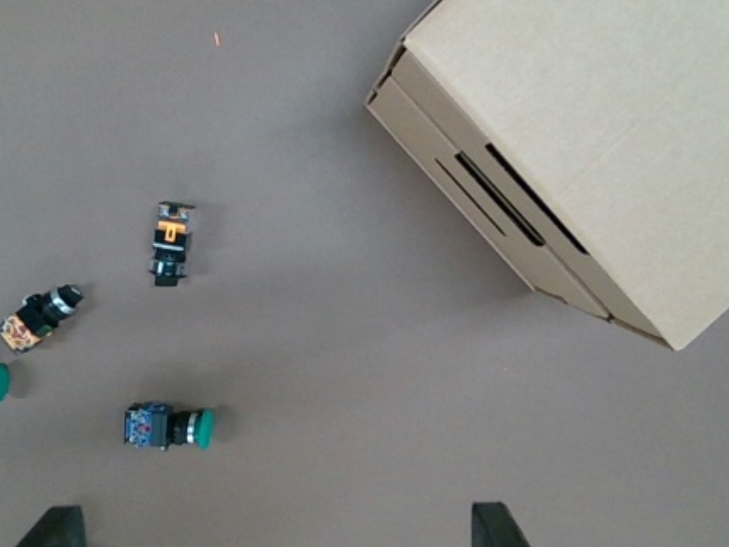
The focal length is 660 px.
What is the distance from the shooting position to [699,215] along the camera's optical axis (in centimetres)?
38.8

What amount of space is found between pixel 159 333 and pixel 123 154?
0.560ft

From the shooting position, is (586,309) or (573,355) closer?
(586,309)

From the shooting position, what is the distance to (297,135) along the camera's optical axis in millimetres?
609

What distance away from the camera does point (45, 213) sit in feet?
1.952

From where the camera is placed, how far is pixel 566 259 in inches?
17.65

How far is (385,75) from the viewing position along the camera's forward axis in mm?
464

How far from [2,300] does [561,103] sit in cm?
51.9

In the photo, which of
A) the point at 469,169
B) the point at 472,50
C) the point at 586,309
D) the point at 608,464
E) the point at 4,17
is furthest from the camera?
the point at 608,464

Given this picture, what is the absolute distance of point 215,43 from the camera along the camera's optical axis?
1.942ft

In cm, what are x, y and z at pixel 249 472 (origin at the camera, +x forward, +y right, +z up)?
(64.2, -11.3, -19.6)

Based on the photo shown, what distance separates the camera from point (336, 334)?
634 mm

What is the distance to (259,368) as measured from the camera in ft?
2.069

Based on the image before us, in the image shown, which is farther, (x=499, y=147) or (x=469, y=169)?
(x=469, y=169)

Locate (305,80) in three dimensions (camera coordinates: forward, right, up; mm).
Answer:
(604, -54, 177)

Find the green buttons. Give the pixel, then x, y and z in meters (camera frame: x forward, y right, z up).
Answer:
(169, 428), at (0.602, -0.182, -0.144)

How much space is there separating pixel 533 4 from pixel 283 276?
342 millimetres

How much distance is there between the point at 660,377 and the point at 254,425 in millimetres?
402
